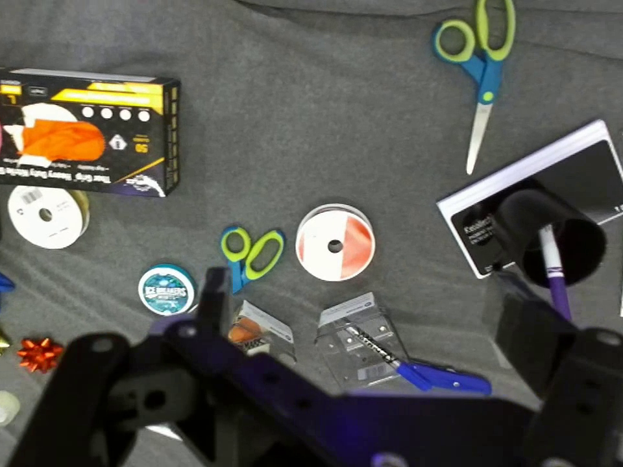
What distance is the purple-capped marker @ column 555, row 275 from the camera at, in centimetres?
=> 52.4 cm.
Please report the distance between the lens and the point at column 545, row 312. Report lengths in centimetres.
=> 13.4 cm.
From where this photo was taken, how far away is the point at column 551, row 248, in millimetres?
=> 537 mm.
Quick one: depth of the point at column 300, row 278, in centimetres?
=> 68.1 cm.
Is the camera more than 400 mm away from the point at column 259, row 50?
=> Yes.
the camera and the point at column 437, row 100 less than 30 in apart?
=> Yes.
